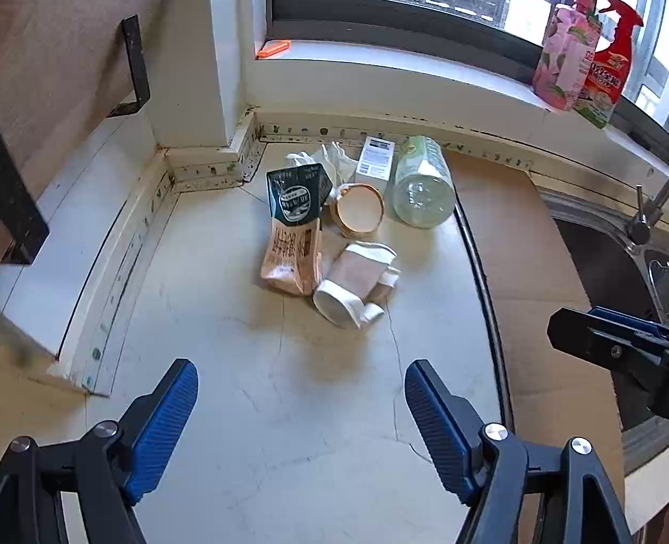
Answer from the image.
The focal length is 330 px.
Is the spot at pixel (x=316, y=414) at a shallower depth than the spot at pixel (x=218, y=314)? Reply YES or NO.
YES
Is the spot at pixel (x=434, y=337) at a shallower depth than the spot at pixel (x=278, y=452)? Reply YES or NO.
NO
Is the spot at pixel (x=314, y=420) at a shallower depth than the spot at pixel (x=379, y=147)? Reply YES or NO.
YES
